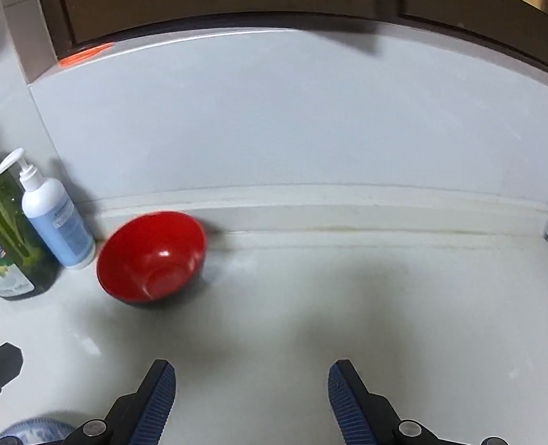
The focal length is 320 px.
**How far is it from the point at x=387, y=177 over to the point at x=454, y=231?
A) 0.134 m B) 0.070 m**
A

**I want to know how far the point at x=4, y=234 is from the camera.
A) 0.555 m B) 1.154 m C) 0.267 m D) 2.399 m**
C

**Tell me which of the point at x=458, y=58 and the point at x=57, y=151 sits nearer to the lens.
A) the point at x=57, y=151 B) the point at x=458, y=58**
B

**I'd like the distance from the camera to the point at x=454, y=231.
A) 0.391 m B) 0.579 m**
A

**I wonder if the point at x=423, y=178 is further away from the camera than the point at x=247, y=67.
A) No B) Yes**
B

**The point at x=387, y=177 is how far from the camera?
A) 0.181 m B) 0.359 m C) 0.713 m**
B

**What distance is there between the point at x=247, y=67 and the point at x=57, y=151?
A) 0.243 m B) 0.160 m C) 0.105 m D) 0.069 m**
A

